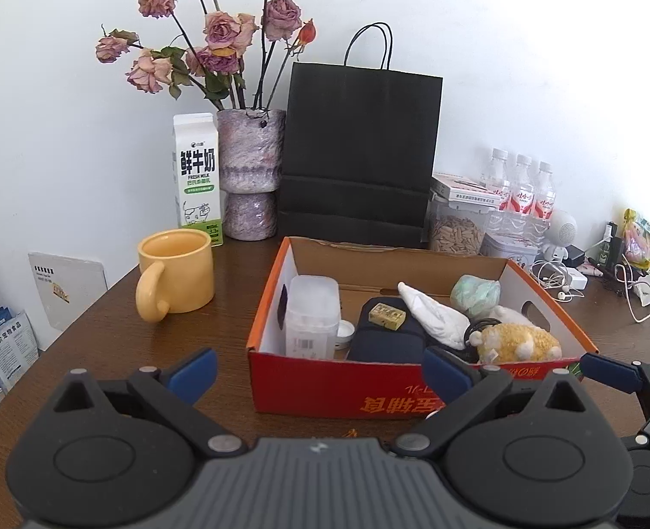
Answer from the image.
less depth (pixel (x=101, y=233) vs pixel (x=429, y=279))	pixel (x=429, y=279)
pixel (x=281, y=68) to pixel (x=137, y=262) straight line	601 mm
camera range to pixel (x=137, y=262)	753 mm
pixel (x=281, y=68) camera depth	522 mm
3D distance between pixel (x=225, y=143) and pixel (x=149, y=192)	302 mm
pixel (x=235, y=289) depth estimate	428 mm
